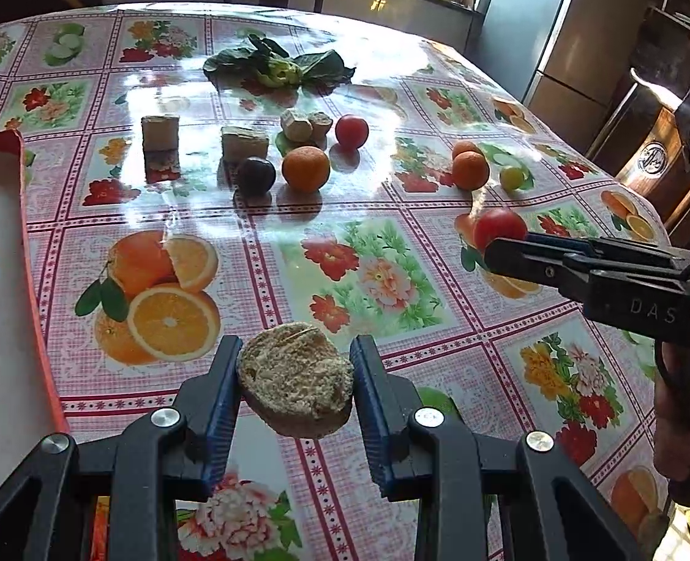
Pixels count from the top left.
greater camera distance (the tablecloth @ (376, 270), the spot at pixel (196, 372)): tablecloth @ (376, 270)
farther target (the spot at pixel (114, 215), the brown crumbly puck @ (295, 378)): spot at pixel (114, 215)
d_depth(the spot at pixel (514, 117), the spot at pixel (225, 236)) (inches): 11.1
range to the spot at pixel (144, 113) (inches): 11.3
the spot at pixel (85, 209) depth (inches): 7.9
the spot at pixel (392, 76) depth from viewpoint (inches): 17.8
